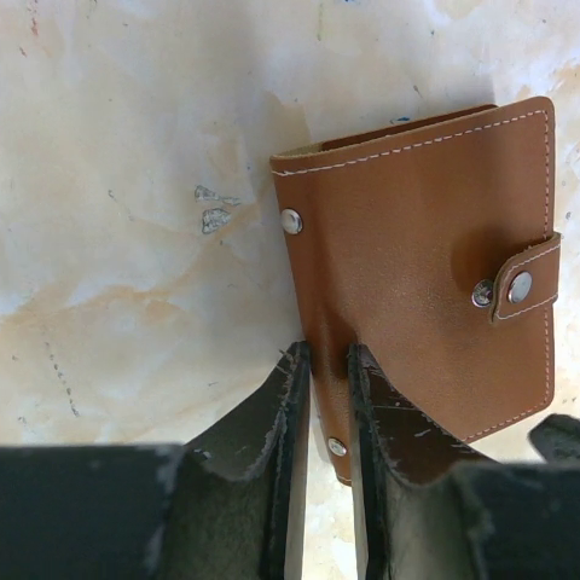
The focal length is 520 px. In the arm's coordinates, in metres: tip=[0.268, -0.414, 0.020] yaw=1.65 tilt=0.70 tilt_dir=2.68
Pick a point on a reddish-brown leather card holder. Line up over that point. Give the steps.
Reddish-brown leather card holder: pixel (417, 199)
Going straight down, the gripper lands at: (318, 347)
Error right in the image ~ 0.023 m
Error up in the image ~ 0.044 m
Image right, in the arm's axes = (cos(yaw), sin(yaw)) = (cos(1.65), sin(1.65)) = (-0.079, 0.997)
Image up, in the arm's axes = (-sin(yaw), cos(yaw)) = (-0.997, -0.079)
Move = error right * image right + error up * image up = 0.023 * (-0.079, 0.997) + 0.044 * (-0.997, -0.079) = (-0.046, 0.019) m
New position = tip + move = (0.268, -0.414) + (-0.046, 0.019) = (0.222, -0.395) m
Length of the move = sqrt((-0.046)**2 + 0.019**2) = 0.050 m
Already lined up (within 0.02 m)? 0.050 >= 0.02, so no
